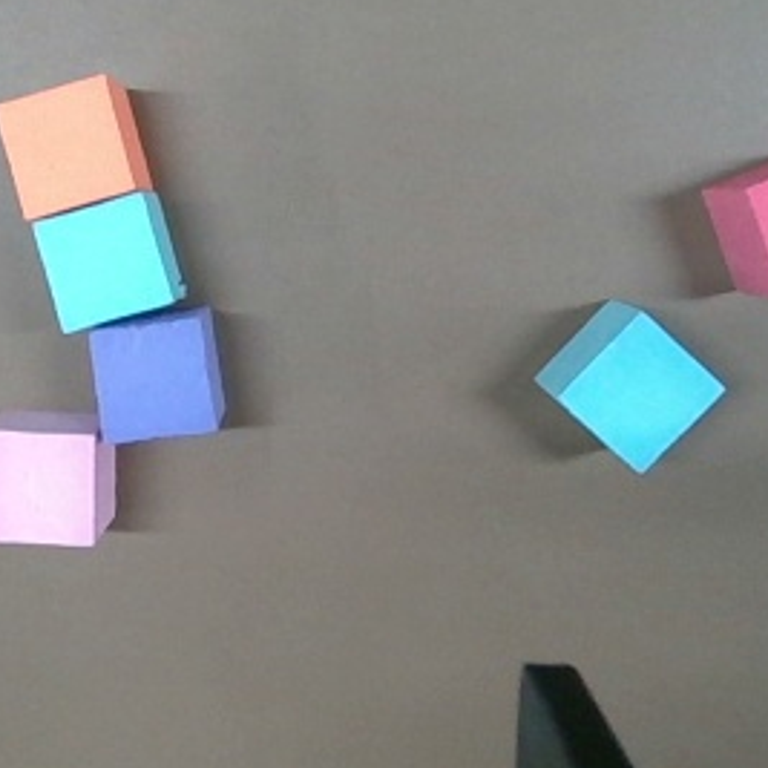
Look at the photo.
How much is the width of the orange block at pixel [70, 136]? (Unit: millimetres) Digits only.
65
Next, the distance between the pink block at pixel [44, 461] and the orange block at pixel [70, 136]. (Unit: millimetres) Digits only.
167
